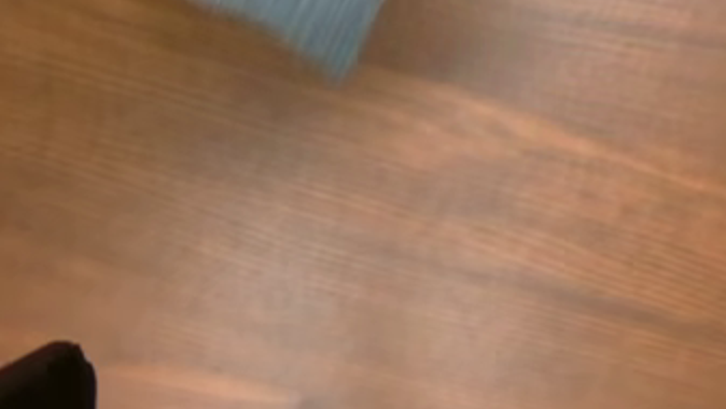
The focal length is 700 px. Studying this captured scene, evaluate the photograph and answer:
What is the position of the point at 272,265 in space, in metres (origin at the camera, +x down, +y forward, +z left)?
(0.025, 0.307, 0.038)

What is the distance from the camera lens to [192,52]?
0.27 m

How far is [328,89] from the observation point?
0.27 meters

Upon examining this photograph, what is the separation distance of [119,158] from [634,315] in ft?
0.75

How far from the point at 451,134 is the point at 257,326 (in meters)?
0.12

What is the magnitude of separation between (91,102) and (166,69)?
0.109 feet

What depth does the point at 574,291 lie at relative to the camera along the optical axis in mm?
305

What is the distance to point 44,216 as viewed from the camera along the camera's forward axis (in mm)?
302

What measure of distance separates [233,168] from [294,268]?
0.05 m

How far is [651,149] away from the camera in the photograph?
272 millimetres

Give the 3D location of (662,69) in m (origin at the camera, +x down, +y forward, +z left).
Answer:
(-0.052, 0.257, -0.116)

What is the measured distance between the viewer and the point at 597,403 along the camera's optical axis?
33.2 cm

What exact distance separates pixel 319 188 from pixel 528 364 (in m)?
0.13

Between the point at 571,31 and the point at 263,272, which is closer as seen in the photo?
the point at 571,31

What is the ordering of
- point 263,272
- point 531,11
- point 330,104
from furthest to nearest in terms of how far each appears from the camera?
point 263,272 → point 330,104 → point 531,11

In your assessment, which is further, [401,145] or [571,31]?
[401,145]

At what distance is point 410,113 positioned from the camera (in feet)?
0.89

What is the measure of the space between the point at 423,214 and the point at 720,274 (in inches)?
5.27

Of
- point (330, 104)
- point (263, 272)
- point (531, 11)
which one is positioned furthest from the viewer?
point (263, 272)

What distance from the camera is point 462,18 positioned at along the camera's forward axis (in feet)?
0.83

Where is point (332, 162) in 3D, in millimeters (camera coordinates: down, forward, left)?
(-17, 284, 11)

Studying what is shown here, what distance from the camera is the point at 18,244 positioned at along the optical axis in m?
0.31
